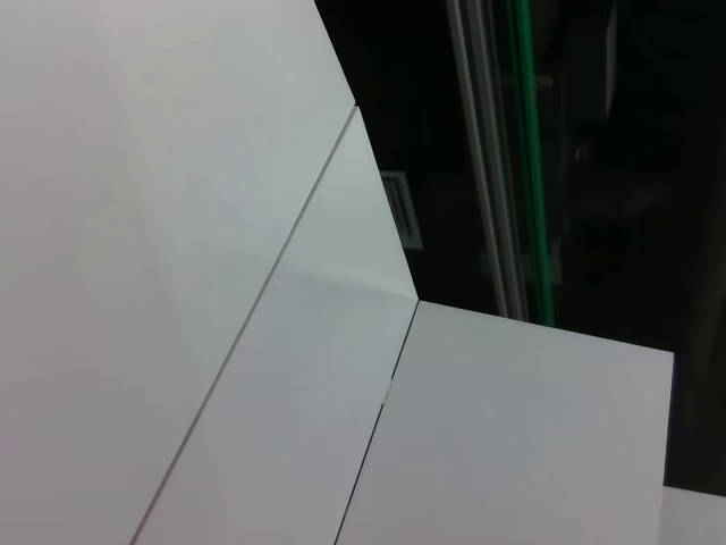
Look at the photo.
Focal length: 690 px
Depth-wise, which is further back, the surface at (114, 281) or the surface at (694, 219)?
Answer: the surface at (694, 219)
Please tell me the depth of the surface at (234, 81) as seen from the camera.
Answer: 59.4 cm
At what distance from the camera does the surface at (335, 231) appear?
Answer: 79.8 cm
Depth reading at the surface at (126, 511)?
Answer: 50.7 cm
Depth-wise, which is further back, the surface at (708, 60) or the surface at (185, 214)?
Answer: the surface at (708, 60)
